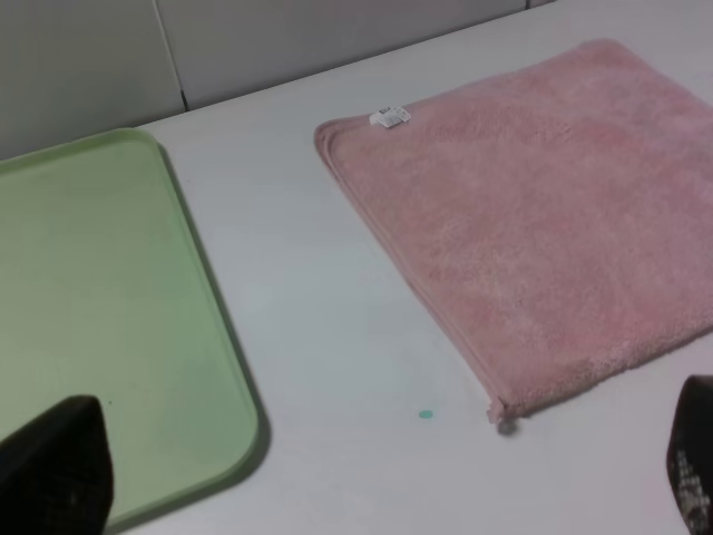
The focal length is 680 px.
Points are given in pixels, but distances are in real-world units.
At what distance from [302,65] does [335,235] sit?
0.240 meters

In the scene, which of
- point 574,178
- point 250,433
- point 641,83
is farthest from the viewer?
point 641,83

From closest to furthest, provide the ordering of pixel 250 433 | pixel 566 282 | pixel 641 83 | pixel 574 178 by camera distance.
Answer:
pixel 250 433, pixel 566 282, pixel 574 178, pixel 641 83

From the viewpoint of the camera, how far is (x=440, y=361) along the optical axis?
450mm

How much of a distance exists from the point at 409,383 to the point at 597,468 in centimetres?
12.1

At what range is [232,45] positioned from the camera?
0.644 m

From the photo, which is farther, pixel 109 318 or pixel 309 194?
pixel 309 194

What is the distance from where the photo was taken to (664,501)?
0.379 meters

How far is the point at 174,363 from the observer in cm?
46.0

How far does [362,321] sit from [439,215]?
10.9 centimetres

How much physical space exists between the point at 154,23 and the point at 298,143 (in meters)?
0.160

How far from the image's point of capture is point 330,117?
63.8cm

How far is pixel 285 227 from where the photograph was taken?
543 millimetres

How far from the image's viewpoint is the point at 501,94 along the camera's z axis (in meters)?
0.633

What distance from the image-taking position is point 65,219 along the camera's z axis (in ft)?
1.850

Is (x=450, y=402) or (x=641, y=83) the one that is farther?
(x=641, y=83)

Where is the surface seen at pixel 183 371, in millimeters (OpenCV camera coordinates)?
(-115, 72, 454)

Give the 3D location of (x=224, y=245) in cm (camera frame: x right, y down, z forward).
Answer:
(-10.4, -1.4, 53.5)

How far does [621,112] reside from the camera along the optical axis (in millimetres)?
603

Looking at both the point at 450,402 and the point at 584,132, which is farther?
the point at 584,132

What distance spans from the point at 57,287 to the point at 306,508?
262 mm

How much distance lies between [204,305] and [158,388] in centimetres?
7.0

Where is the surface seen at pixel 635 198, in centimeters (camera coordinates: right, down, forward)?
(21.3, -4.9, 52.0)
